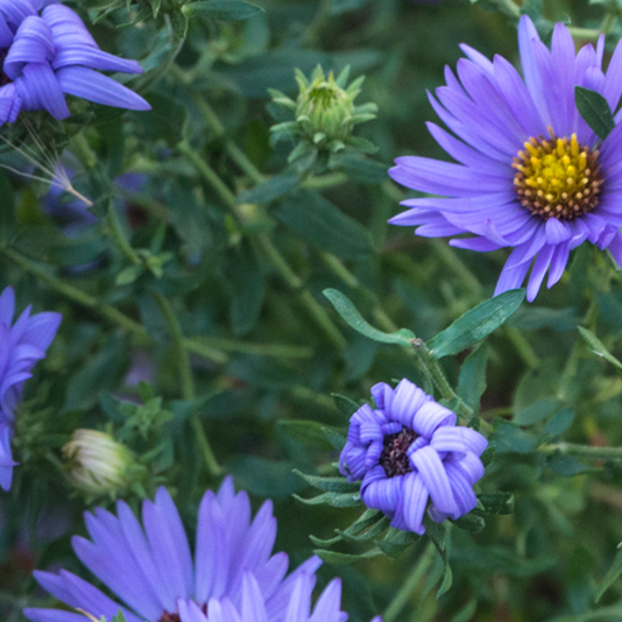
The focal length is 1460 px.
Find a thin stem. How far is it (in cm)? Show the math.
Location: (189, 381)
Endpoints: (161, 295), (214, 474)
Apparent size = sqrt((214 - 161)^2 + (474 - 295)^2) = 187 px
True size: about 1.8 cm
Depth = focal length * true size / apparent size = 1460 * 1.8 / 187 = 14.1 cm
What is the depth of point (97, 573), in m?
0.128
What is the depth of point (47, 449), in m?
0.132
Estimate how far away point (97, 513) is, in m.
0.126
